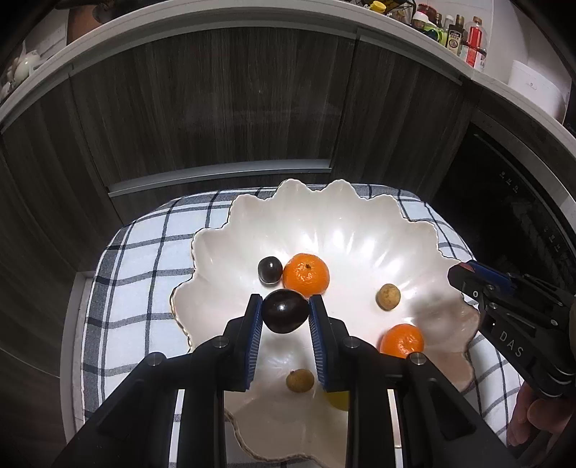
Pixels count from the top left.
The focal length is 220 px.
Roughly how far is the scalloped bowl located at 335,212 from pixel 233,271 in the actual scene, in cm? Answer: 13.8
Which is closer: the scalloped bowl located at 335,212, pixel 346,59? Answer: scalloped bowl located at 335,212
So how far is pixel 251,413 from pixel 144,296, in cm? Answer: 17.0
Estimate the distance between the camera and pixel 319,270. [cm] Answer: 21.0
Could you estimate how far pixel 283,190 is from the camera, in cm? Answer: 24.5
distance camera pixel 144,296
[cm] Answer: 20.9
